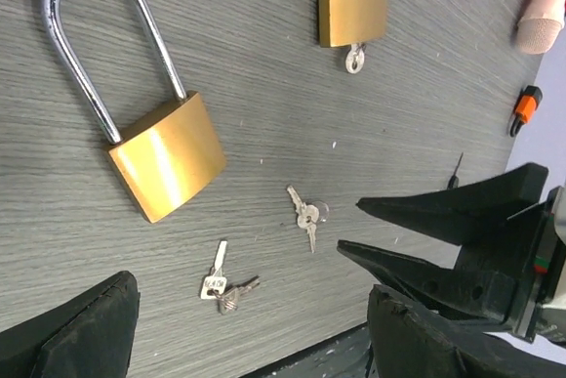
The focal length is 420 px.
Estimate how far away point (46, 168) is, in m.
0.184
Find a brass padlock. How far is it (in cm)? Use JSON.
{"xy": [351, 19], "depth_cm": 27.5}
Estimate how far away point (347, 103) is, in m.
0.327
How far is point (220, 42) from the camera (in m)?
0.228
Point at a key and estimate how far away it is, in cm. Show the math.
Position in the image: (214, 285)
Endpoints: (212, 297), (222, 240)
Size in the image = sqrt((222 - 212)^2 + (297 - 240)^2) = 58 px
Actual size: about 4.0 cm
Distance = focal length * actual size / size in the image = 420 * 4.0 / 58 = 29.0 cm
